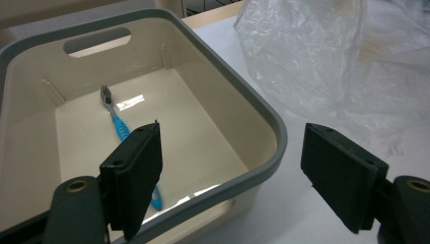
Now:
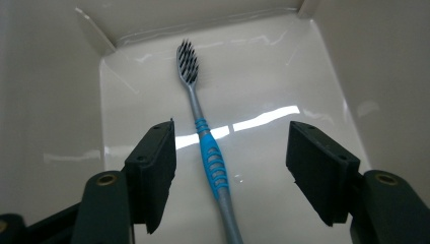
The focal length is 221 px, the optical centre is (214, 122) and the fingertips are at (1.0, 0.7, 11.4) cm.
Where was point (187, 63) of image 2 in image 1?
[105, 94]
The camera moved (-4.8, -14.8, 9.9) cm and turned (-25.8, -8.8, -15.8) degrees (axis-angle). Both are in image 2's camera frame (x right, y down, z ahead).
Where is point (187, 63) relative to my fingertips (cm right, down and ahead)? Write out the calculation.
In image 1: (105, 94)
Lens distortion: small
Without the rotation = (105, 94) rotated by (25.8, 8.8, 15.8) degrees = (155, -45)
Parallax in y = -45 − 63 = -108 px
Pixels from centre = -45 − 122 = -167 px
Depth = (focal length × move down − pixels from centre × move ahead) ÷ parallax = (221 × (-14.8) − (-167) × 9.9) ÷ (-108) = (-3270.8 − (-1653.3)) ÷ (-108) = -1617.5 ÷ (-108) = 15.0 cm
Right of the camera = (x − centre x) × depth ÷ focal length = (187 − 214) × 15.0 ÷ 221 = -1.8 cm
Down from the camera = (y − centre y) × depth ÷ focal length = (63 − 122) × 15.0 ÷ 221 = -4.0 cm
Offset = (right, down, depth) − fingertips = (-1.8, -4.0, 15.0) − (1.0, 0.7, 11.4) = (-2.8, -4.7, 3.6) cm
Between the fingers? no
